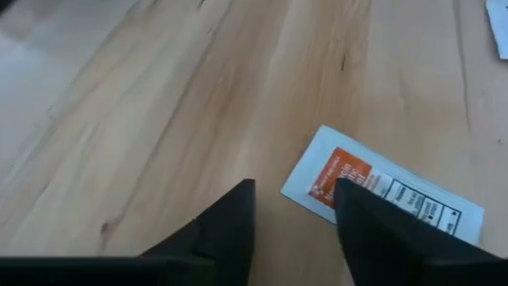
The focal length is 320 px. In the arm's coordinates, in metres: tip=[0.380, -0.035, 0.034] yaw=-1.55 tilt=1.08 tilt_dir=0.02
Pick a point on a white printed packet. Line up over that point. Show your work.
White printed packet: pixel (336, 157)
Spot straight below the gripper: (297, 195)
Error right in the picture ≈ 0.012 m
Error up in the picture ≈ 0.008 m
Picture right, in the arm's axes = (cos(yaw), sin(yaw)) = (cos(-1.55), sin(-1.55)) = (0.021, -1.000)
Picture up, in the arm's axes = (-sin(yaw), cos(yaw)) = (1.000, 0.021)
Move = error right × picture right + error up × picture up = 0.012 × (0.021, -1.000) + 0.008 × (1.000, 0.021) = (0.008, -0.012) m
Target = tip + move = (0.380, -0.035) + (0.008, -0.012) = (0.388, -0.047) m
Distance to move = √(0.008² + (-0.012)²) = 0.014 m
Lined up before moving (within 0.02 m)? 0.014 < 0.02, so yes
